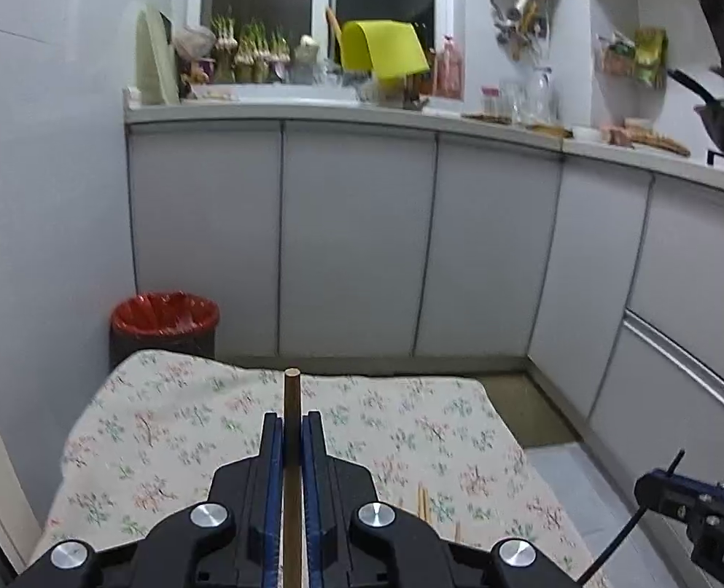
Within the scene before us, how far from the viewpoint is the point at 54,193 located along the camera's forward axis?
63.1cm

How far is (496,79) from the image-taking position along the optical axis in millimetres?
1596

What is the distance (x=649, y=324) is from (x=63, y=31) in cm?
132.0

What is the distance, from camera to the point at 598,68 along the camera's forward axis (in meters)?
1.331

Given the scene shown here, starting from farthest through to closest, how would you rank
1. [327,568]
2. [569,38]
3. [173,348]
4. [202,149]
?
1. [569,38]
2. [202,149]
3. [173,348]
4. [327,568]

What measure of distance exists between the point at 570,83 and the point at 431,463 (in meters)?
1.564

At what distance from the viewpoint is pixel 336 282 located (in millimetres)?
1209

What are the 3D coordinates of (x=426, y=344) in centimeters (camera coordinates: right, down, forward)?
(19.5, 14.8, 133.0)

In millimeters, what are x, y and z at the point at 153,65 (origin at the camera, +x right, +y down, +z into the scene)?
(-526, -620, 987)

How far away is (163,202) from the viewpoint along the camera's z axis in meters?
1.052

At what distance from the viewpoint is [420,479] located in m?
0.534

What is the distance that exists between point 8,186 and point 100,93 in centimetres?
41.1

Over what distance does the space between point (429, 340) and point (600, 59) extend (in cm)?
120.9

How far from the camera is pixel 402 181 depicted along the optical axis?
114.3cm

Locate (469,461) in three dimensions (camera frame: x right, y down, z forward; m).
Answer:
(0.152, 0.223, 0.570)

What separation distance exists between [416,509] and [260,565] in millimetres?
473

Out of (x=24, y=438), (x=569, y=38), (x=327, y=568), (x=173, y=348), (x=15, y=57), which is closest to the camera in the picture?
(x=327, y=568)

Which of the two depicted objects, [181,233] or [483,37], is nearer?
[181,233]

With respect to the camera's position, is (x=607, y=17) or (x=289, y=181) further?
(x=607, y=17)

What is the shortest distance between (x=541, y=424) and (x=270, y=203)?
0.966 metres

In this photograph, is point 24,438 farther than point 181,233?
No

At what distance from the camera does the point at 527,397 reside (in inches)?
52.03

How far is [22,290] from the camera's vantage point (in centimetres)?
54.2
